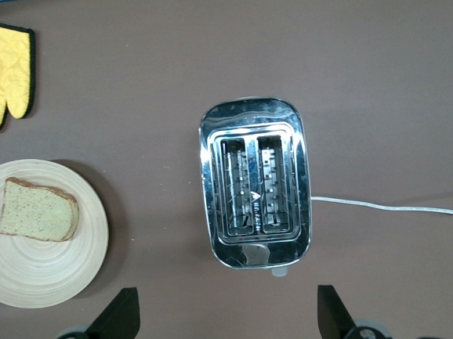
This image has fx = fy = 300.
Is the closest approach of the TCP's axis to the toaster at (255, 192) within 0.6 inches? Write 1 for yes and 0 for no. 0
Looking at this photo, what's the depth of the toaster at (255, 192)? 17.1 inches
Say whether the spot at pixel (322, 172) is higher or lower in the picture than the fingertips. higher
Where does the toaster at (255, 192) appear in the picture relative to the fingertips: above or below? above
